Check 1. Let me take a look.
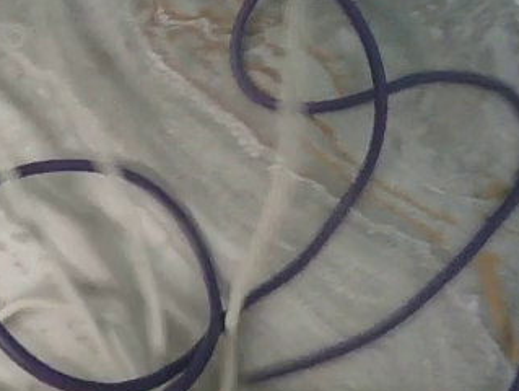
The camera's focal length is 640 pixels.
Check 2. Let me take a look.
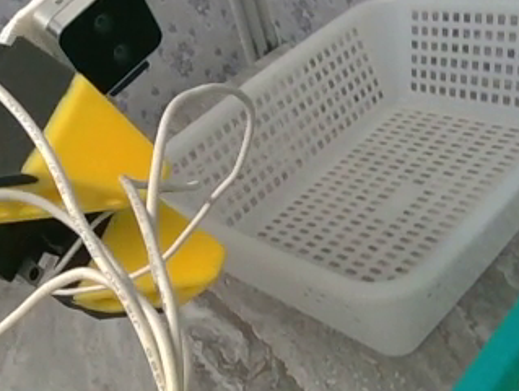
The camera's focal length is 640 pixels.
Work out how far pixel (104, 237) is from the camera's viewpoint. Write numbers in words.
Twenty-five centimetres.
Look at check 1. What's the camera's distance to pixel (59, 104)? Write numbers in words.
Ten centimetres.
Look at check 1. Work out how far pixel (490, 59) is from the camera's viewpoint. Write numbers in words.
Eleven centimetres.
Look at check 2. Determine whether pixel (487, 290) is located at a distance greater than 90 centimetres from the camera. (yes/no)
No.
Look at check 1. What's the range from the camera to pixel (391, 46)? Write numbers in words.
Eleven centimetres.
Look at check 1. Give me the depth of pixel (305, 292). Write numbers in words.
Ten centimetres.
